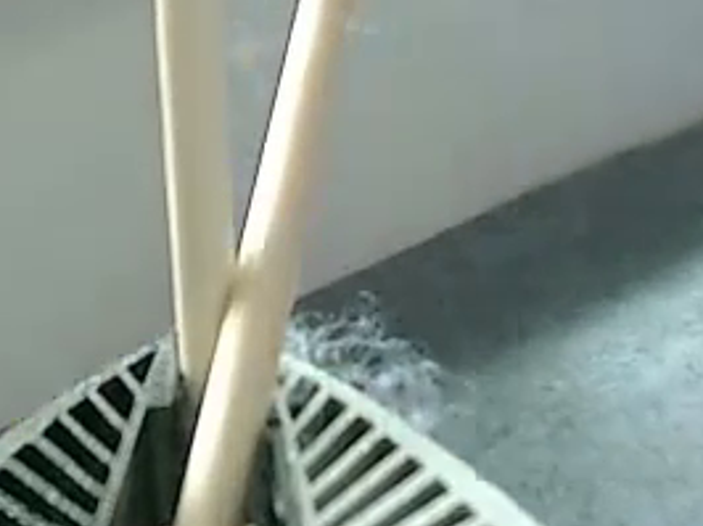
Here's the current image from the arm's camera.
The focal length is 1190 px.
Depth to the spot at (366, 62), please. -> ~23.9 in
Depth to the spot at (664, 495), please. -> ~21.7 in
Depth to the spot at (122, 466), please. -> ~4.4 in
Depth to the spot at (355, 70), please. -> ~23.8 in
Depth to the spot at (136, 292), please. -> ~23.4 in
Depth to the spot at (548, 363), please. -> ~24.5 in
